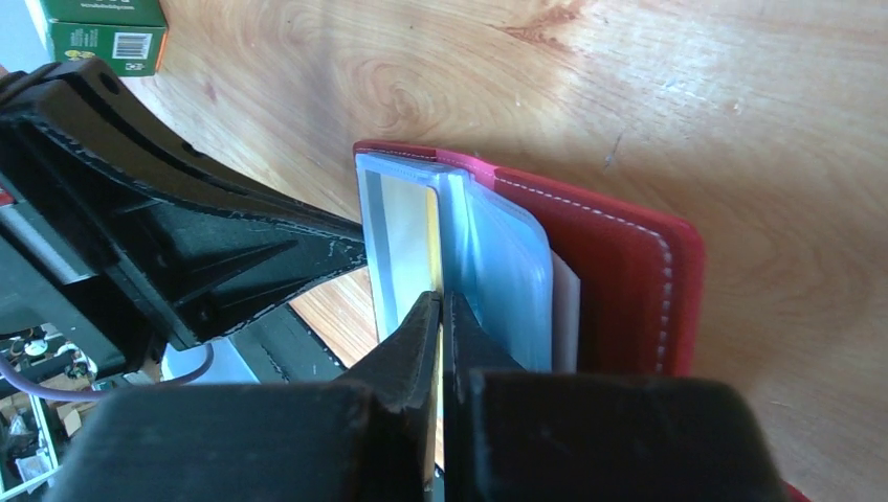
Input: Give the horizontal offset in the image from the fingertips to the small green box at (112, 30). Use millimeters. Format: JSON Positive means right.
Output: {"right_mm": -222}
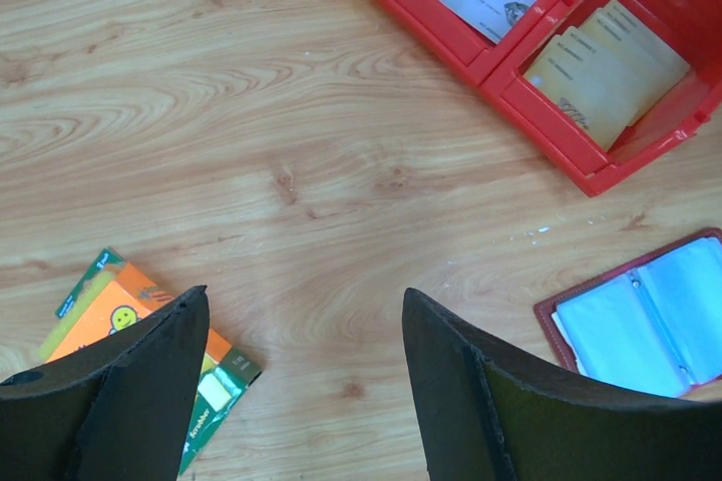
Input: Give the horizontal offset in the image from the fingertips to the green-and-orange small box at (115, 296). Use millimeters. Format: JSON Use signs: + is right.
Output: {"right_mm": -124}
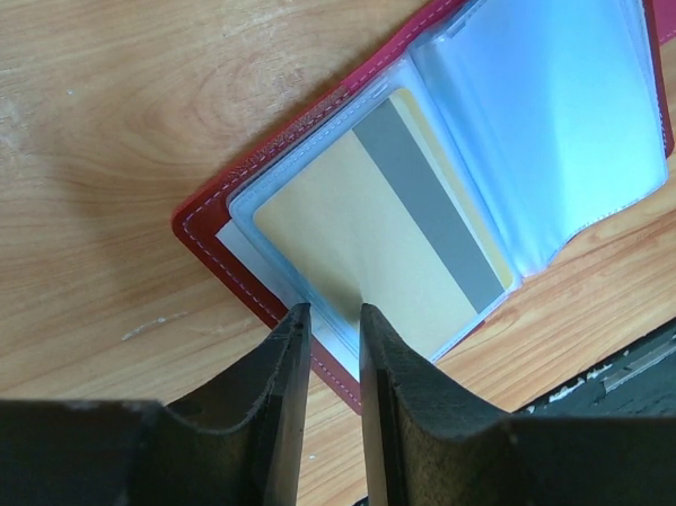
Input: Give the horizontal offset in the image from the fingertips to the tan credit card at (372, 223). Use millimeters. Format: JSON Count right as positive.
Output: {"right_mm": 12}
